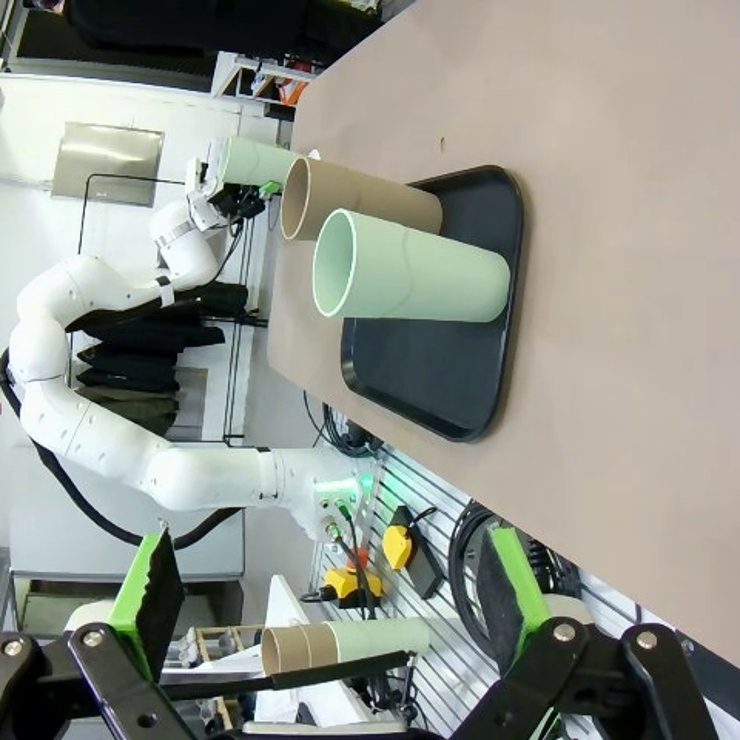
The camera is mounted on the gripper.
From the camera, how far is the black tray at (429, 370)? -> The camera depth at the black tray at (429, 370) is 0.594 m.
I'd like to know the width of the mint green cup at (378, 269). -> The width across the mint green cup at (378, 269) works out to 0.073 m.
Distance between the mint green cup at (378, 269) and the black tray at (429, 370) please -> The direct distance between the mint green cup at (378, 269) and the black tray at (429, 370) works out to 0.211 m.
